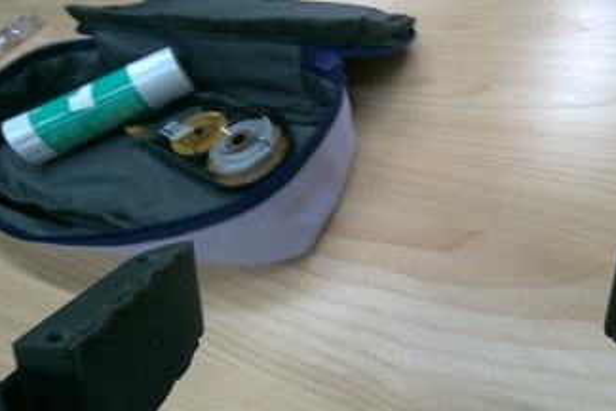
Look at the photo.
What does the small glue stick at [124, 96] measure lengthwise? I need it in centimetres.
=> 9.6
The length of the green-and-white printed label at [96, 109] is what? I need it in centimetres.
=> 5.6
